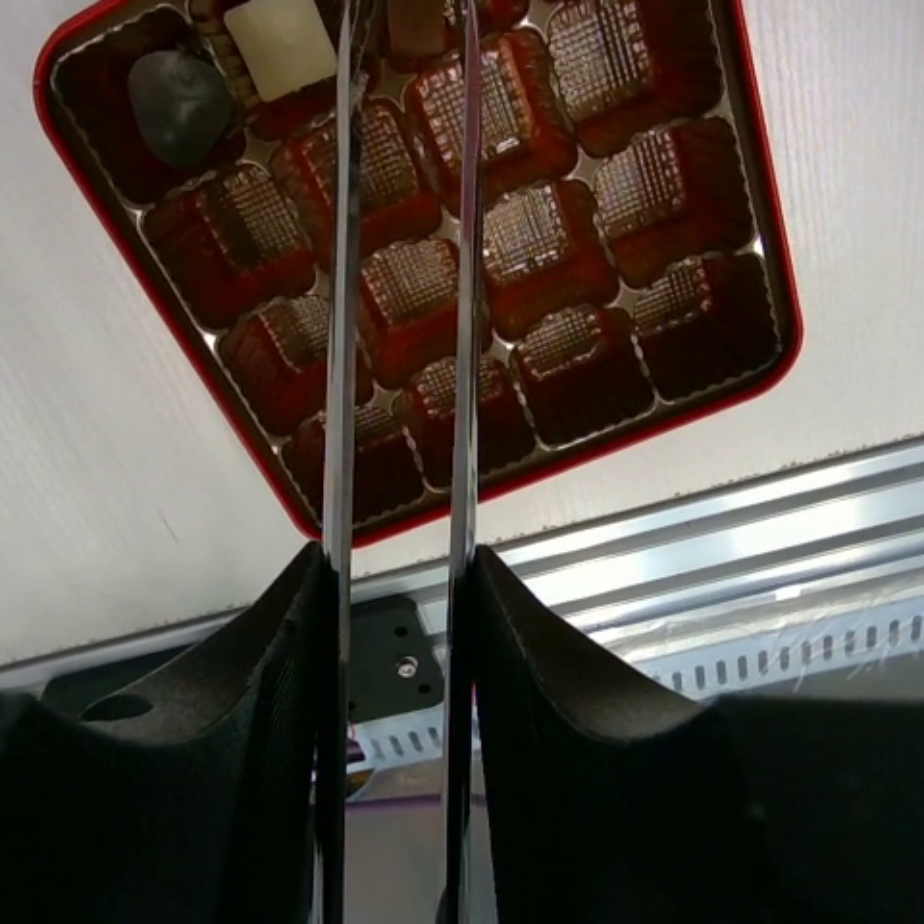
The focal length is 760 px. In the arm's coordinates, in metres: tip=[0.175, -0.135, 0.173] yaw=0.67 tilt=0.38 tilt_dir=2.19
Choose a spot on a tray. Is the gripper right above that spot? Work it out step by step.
Tray: pixel (670, 308)
Where the gripper would land: (392, 337)
Offset right in the image ~ 0.100 m
Offset up in the image ~ 0.009 m
Image right, in the arm's axes = (cos(yaw), sin(yaw)) = (cos(0.67), sin(0.67)) = (0.784, 0.621)
Image up, in the arm's axes = (-sin(yaw), cos(yaw)) = (-0.621, 0.784)
Move = offset right * image right + offset up * image up = 0.100 * (0.784, 0.621) + 0.009 * (-0.621, 0.784) = (0.073, 0.069) m
New position = tip + move = (0.175, -0.135) + (0.073, 0.069) = (0.248, -0.066) m
Distance to move = sqrt(0.073**2 + 0.069**2) = 0.100 m
Lined up (within 0.02 m)? 0.100 >= 0.02, so no
